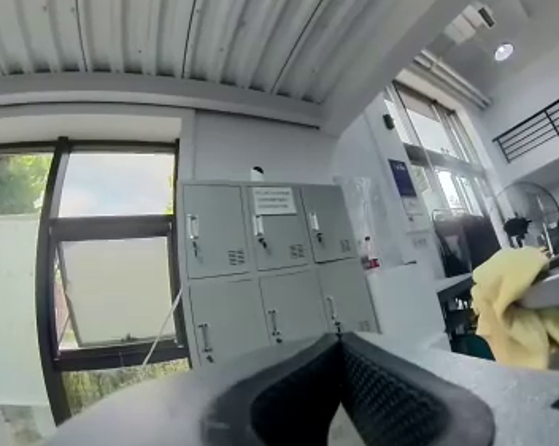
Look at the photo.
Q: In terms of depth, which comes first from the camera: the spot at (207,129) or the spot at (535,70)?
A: Closer: the spot at (207,129)
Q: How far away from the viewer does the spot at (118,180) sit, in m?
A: 1.75 meters from the camera.
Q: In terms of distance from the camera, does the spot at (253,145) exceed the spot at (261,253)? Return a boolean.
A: True
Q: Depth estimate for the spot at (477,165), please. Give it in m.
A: The camera is 4.08 meters from the spot at (477,165).
